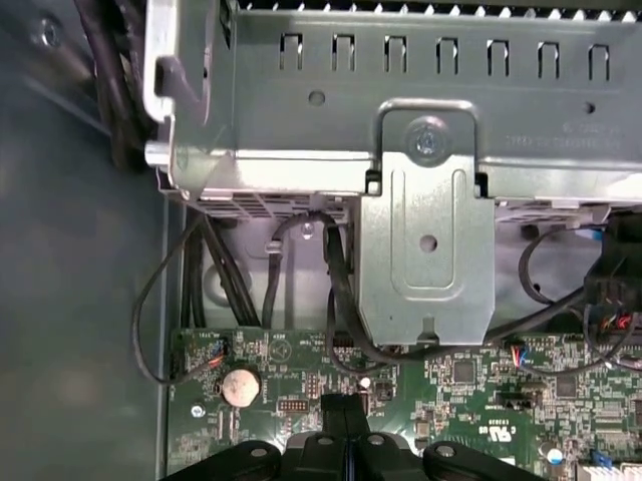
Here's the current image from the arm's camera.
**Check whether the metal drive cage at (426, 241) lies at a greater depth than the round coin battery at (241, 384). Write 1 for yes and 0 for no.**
0

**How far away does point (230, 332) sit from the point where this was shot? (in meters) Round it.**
0.22

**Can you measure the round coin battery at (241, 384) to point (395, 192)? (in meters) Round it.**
0.14

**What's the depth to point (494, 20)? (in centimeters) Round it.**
14

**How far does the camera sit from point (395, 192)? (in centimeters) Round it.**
14

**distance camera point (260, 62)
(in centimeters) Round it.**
14

